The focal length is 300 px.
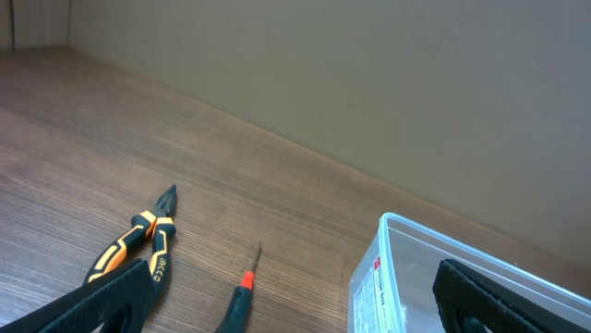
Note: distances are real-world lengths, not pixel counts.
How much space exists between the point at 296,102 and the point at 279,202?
0.25 meters

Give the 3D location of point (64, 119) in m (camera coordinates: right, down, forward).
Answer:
(-0.315, -0.064, 0.401)

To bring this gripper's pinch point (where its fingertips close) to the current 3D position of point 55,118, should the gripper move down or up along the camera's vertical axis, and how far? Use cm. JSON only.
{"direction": "up", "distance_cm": 9.8}

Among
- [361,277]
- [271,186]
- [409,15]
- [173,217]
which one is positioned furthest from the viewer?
[409,15]

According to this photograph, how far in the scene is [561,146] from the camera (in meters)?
0.56

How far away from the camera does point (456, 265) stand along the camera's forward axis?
0.09m

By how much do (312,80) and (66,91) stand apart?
41.0 centimetres

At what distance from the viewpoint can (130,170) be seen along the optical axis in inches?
14.43

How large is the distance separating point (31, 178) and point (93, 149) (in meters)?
0.08

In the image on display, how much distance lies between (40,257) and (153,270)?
90 millimetres

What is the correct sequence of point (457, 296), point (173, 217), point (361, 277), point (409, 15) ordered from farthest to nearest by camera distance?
point (409, 15) → point (173, 217) → point (361, 277) → point (457, 296)

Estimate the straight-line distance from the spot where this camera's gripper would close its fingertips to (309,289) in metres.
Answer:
0.24

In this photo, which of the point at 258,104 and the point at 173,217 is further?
the point at 258,104

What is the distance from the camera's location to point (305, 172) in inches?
21.28

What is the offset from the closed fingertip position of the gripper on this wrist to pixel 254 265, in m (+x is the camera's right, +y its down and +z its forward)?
(-0.044, 0.070, 0.221)

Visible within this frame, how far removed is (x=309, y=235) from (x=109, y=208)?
233 millimetres

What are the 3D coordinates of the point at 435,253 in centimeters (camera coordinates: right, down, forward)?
(14.7, 9.2, 31.7)

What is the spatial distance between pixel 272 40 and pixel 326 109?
0.544 feet

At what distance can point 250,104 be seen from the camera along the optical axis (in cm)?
62.1

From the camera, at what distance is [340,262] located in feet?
1.23

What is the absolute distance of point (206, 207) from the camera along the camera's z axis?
0.36 metres

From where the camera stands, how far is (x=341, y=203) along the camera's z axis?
49.7cm

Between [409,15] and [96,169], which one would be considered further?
[409,15]

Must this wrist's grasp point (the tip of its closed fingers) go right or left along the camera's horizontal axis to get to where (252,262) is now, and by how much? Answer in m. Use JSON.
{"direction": "left", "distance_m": 0.046}

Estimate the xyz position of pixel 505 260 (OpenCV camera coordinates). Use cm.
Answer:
(38.9, 17.3, 55.3)

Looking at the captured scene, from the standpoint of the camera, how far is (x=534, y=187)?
604 mm
